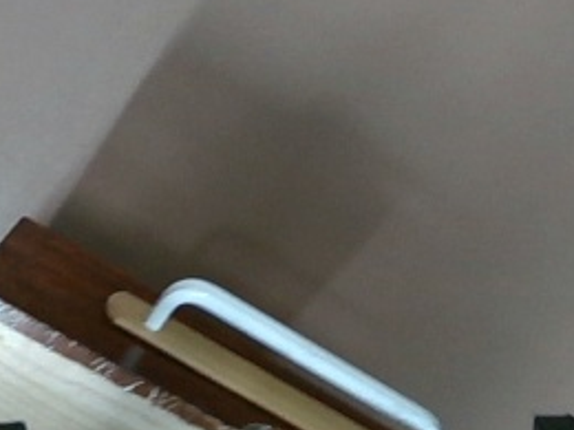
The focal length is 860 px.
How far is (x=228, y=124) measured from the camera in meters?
0.529

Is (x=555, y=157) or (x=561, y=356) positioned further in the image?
(x=561, y=356)

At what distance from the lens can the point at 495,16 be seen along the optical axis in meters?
0.491

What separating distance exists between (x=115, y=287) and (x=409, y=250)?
0.202 metres

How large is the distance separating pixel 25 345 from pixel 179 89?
17.0cm

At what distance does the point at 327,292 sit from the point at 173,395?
19.7cm

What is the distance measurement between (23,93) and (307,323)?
0.236 m

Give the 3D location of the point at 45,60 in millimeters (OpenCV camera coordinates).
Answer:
(-146, -94, 519)

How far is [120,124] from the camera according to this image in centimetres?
53.3

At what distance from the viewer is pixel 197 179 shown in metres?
0.547

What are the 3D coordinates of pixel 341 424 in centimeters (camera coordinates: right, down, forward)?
(2.9, 10.7, 45.5)

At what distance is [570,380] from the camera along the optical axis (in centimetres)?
59.5

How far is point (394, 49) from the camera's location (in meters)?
0.503

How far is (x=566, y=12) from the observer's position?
0.486m

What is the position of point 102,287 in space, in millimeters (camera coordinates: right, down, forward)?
(-91, 35, 436)

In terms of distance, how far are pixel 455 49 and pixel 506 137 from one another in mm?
66

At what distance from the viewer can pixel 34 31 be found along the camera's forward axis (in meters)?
0.511

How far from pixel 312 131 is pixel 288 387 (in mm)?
159

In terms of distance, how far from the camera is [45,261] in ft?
1.394
